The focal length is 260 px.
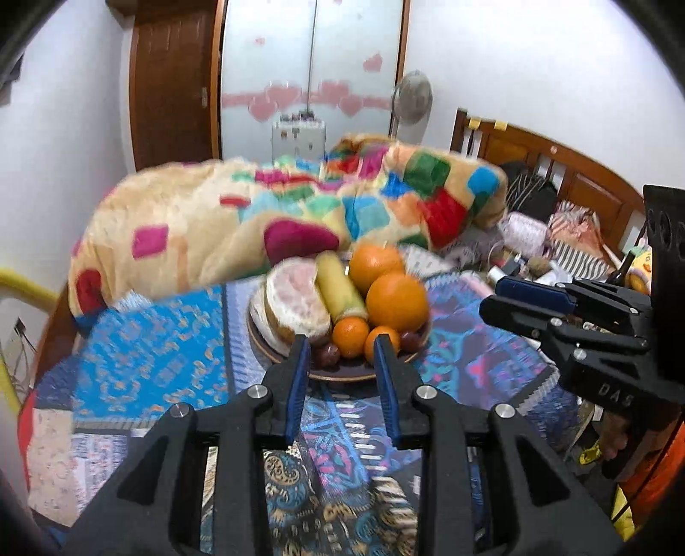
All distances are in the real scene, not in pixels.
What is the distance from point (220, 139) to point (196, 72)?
3.066 ft

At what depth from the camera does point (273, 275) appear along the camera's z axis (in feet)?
0.820

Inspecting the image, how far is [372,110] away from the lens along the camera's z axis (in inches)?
75.31

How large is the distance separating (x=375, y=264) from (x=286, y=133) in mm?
1591

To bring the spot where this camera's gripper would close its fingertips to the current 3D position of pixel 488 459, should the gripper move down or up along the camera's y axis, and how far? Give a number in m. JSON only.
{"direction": "down", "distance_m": 0.019}

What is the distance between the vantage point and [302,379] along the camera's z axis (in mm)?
92

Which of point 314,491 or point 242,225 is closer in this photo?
point 314,491

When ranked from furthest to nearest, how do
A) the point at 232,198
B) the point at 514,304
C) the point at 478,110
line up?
the point at 478,110, the point at 232,198, the point at 514,304

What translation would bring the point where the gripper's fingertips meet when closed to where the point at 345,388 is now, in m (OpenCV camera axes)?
(0.002, 0.064, 0.087)

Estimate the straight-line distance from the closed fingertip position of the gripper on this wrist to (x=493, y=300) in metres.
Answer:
0.098

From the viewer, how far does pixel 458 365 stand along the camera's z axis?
239 millimetres

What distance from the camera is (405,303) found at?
9.06 inches

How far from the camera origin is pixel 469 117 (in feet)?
4.352

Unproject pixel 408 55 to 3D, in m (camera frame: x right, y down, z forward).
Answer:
(0.559, -1.889, 1.615)

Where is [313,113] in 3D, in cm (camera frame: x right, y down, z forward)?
(-21.5, -116.0, 161.2)

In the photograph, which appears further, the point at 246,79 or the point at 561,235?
the point at 246,79

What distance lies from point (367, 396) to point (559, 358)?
0.159 meters

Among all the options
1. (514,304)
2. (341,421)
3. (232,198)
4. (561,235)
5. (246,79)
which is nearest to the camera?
(514,304)

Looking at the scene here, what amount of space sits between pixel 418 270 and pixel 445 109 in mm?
1754

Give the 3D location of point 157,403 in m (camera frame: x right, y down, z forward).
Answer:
(-0.172, 0.118, 0.177)

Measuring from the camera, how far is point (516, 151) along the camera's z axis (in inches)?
43.26

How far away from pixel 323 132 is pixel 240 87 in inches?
30.54

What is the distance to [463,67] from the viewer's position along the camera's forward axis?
1.217 meters

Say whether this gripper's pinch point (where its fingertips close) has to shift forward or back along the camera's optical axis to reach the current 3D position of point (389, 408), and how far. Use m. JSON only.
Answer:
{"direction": "back", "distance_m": 0.053}

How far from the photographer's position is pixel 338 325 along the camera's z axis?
0.231m

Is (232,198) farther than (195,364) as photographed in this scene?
Yes

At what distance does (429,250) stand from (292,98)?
175.3 centimetres
